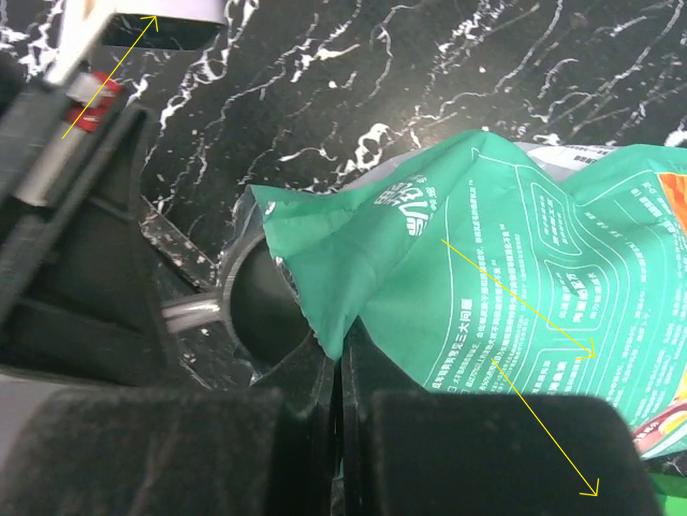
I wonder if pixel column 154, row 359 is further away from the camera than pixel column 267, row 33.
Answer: No
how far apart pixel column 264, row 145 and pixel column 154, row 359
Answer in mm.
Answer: 252
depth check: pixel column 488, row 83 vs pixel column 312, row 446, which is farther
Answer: pixel column 488, row 83
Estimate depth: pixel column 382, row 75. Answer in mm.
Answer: 358
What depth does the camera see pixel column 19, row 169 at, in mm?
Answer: 122
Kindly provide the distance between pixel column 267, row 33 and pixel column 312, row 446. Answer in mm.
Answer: 391
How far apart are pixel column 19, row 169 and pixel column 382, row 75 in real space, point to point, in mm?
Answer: 299
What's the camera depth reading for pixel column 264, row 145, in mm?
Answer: 379
